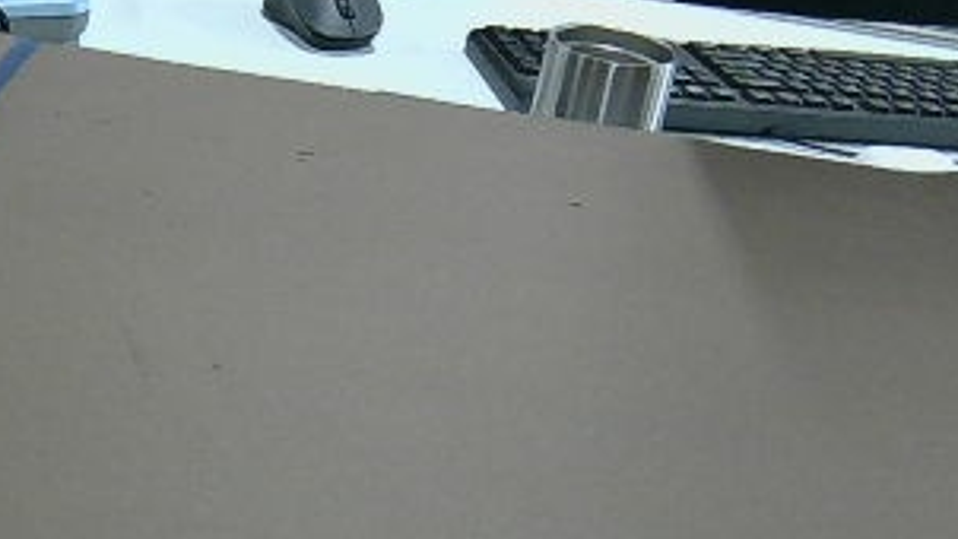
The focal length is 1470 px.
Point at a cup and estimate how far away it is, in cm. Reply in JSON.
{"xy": [604, 77], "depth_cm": 62.8}
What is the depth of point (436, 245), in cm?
49.1
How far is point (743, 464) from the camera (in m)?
0.396
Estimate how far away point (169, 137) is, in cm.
54.2
